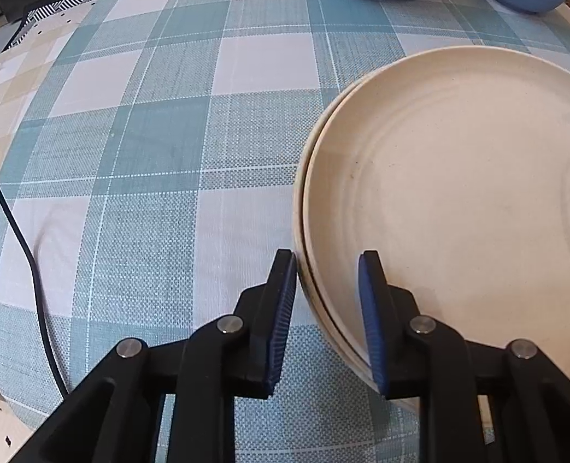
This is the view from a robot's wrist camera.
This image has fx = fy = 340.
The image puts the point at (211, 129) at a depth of 23 cm.
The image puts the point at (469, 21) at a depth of 29 cm.
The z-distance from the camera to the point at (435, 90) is 17 cm.
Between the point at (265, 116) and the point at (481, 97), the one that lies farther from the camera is the point at (265, 116).
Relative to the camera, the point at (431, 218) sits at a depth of 16 cm.
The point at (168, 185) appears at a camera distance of 21 cm.
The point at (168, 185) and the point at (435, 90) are 18 cm apart.
